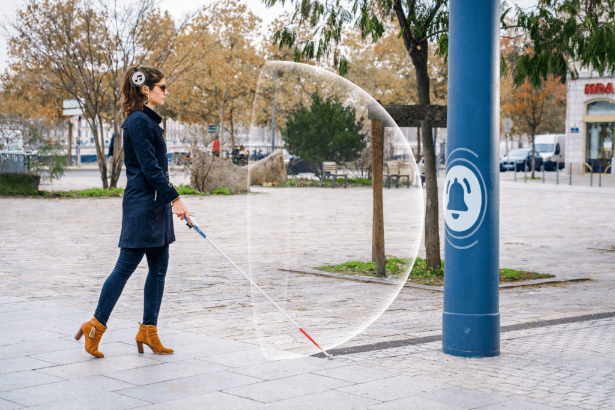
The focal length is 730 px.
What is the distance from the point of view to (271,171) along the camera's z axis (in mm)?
4066

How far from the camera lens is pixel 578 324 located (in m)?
5.98

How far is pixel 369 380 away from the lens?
427 centimetres

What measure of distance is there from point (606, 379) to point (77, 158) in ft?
177

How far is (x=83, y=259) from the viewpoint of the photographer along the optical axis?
929cm

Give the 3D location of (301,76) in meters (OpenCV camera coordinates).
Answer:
(-0.04, -0.92, 5.27)

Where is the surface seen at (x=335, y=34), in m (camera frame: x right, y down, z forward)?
(0.32, -1.94, 8.37)

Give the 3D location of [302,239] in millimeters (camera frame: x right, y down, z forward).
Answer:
(-35, 240, 5062)

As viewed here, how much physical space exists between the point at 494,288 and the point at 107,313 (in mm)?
2591

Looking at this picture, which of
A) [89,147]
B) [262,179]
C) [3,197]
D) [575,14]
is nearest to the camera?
[262,179]

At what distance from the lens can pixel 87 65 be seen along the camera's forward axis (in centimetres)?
2306

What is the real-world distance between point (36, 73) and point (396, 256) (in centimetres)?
2478

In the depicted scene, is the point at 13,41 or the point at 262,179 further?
the point at 13,41

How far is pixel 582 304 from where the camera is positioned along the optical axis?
22.5 ft

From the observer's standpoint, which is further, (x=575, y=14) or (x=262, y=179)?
(x=575, y=14)

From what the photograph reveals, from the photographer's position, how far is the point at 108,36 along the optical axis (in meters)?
22.1

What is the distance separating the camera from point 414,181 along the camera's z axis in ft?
18.2

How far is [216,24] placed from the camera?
41031 mm

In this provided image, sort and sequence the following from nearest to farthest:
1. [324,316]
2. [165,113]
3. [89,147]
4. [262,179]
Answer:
1. [324,316]
2. [262,179]
3. [165,113]
4. [89,147]

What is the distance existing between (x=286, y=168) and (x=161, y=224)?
933 mm

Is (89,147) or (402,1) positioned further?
(89,147)

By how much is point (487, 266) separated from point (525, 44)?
15.6 feet

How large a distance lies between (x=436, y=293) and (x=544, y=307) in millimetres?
1071
